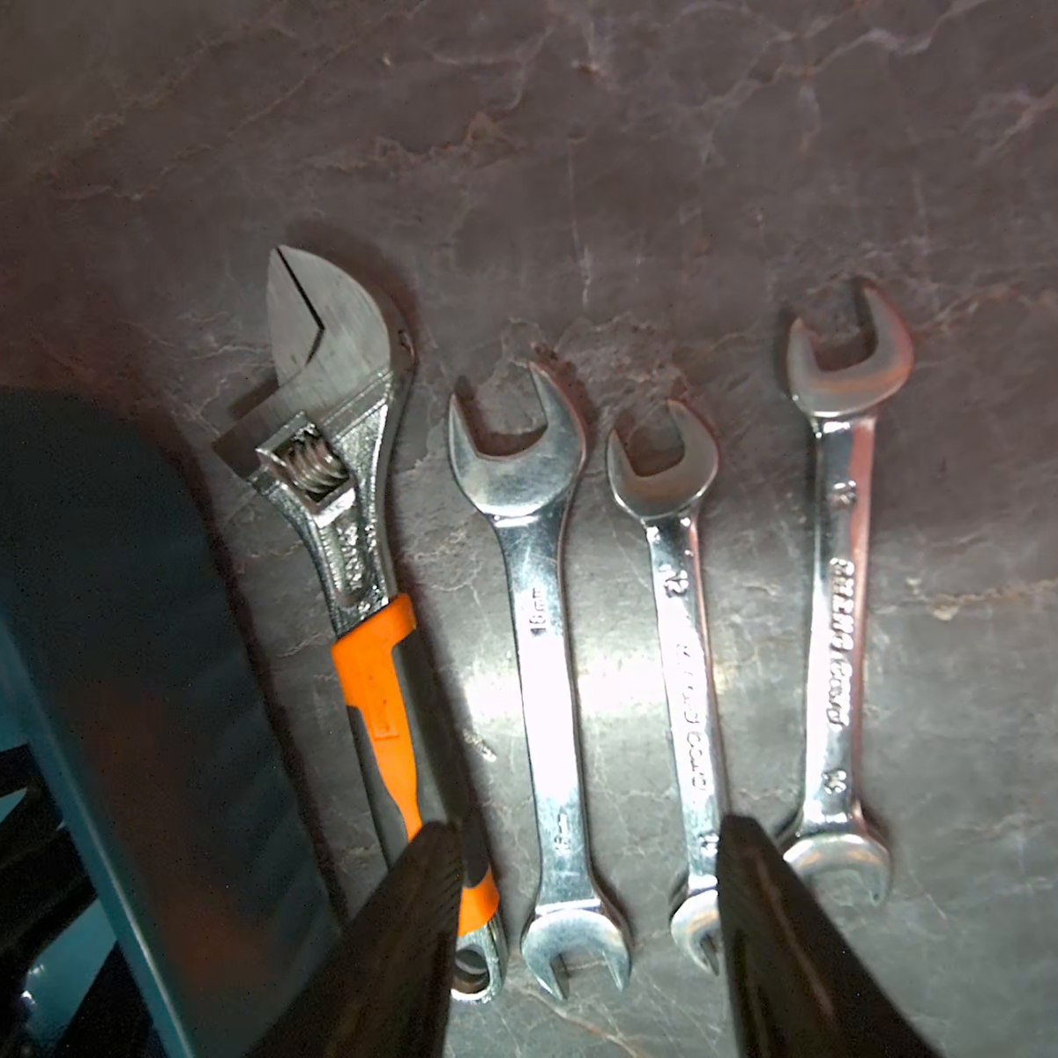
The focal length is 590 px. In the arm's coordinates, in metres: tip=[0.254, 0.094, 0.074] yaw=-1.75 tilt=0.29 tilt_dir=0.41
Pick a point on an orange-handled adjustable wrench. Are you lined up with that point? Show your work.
Orange-handled adjustable wrench: at (378, 679)
Where the gripper would land: (627, 666)
Offset right in the image: about -0.064 m
Offset up in the image: about -0.001 m
Image right, in the arm's axes = (cos(yaw), sin(yaw)) = (cos(-1.75), sin(-1.75)) = (-0.178, -0.984)
Image up, in the arm's axes = (-sin(yaw), cos(yaw)) = (0.984, -0.178)
Move = offset right * image right + offset up * image up = -0.064 * (-0.178, -0.984) + (-0.001) * (0.984, -0.178) = (0.010, 0.063) m
New position = tip + move = (0.254, 0.094) + (0.010, 0.063) = (0.264, 0.157) m
Length of the move = sqrt(0.010^2 + 0.063^2) = 0.064 m
Lined up (within 0.02 m)? 0.064 >= 0.02, so no
